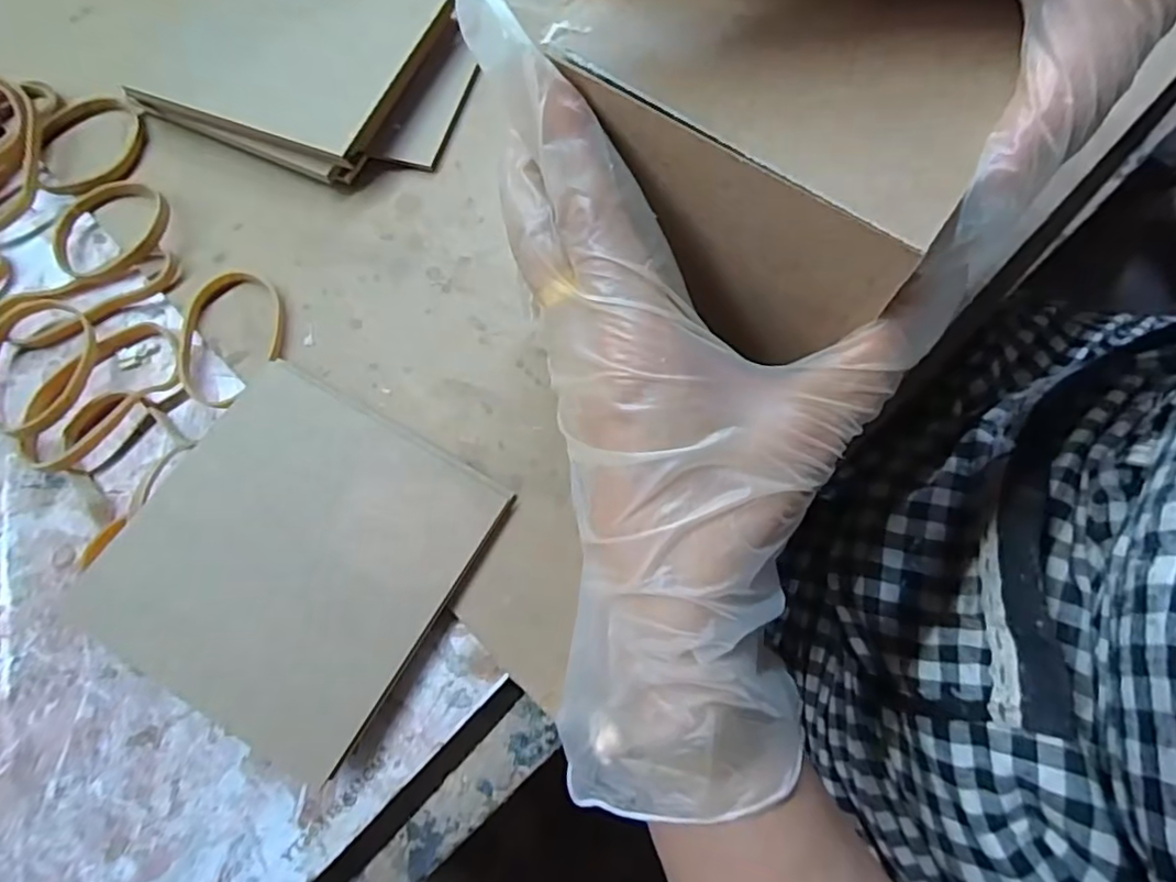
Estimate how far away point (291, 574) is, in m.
0.215
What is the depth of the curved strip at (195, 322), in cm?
25.3
